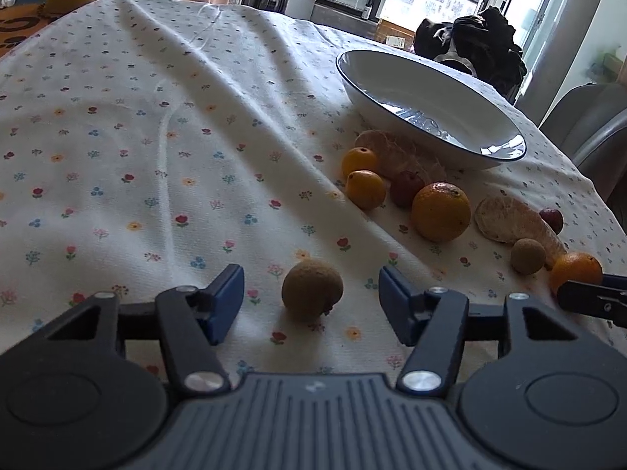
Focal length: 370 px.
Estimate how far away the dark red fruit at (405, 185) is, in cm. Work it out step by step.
True span: about 2.6 cm
Edge pixels: (394, 203), (415, 172)
Apparent span = sqrt((415 - 394)^2 + (203 - 172)^2) = 37 px
Distance from the camera = focal length * true span / apparent span = 370 * 2.6 / 37 = 26.0 cm
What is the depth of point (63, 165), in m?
0.189
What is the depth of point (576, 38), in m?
1.072
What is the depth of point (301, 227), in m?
0.211
